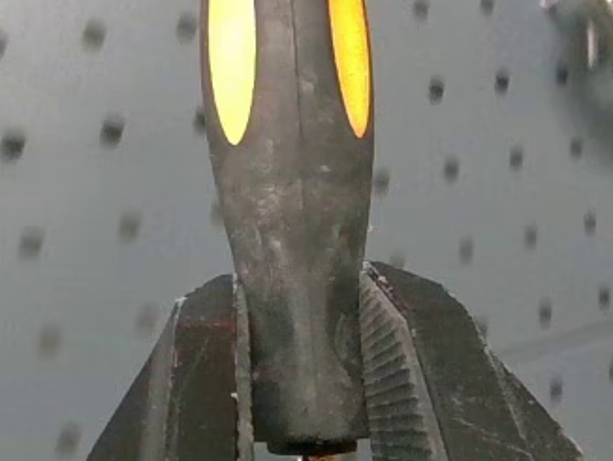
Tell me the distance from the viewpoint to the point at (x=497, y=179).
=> It's roughly 9.7 in from the lens.
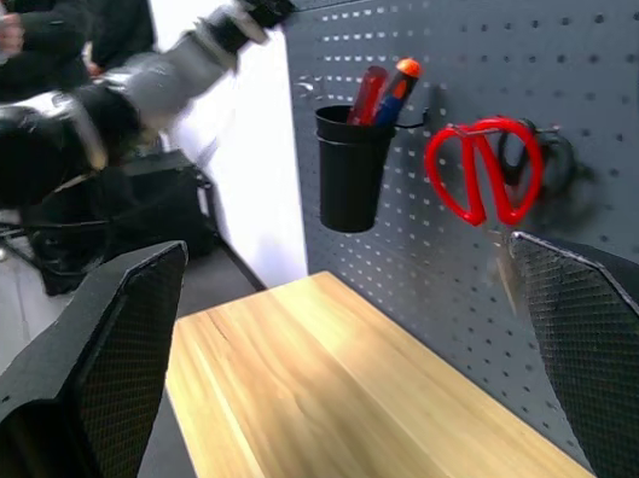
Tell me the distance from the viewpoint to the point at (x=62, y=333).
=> It's roughly 2.6 in from the lens.
